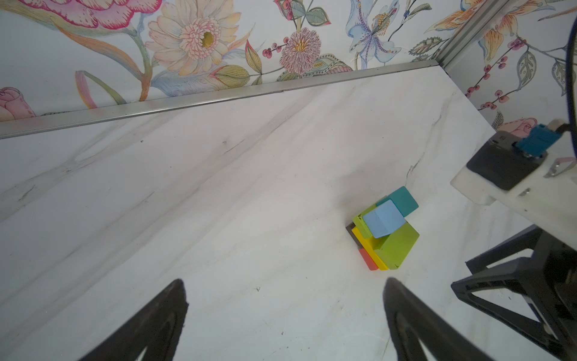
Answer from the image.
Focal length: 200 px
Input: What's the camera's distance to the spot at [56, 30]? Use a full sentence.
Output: Judging by eye, the spot at [56, 30] is 239mm from the camera.
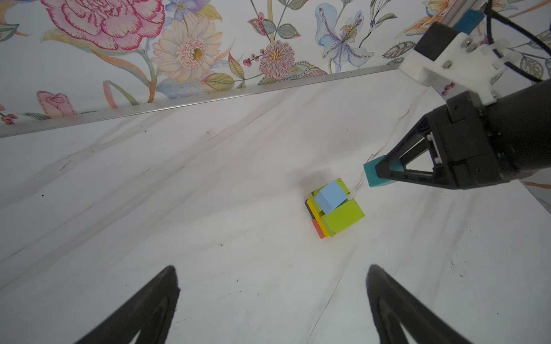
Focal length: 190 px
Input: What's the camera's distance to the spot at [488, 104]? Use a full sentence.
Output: Judging by eye, the spot at [488, 104] is 153mm from the camera.
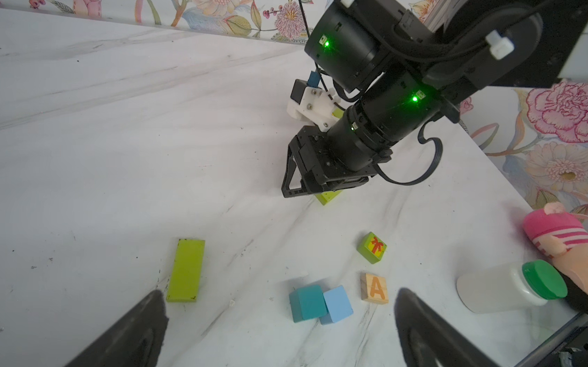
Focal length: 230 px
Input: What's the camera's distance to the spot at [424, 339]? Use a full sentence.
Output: Judging by eye, the spot at [424, 339] is 82mm from the camera.
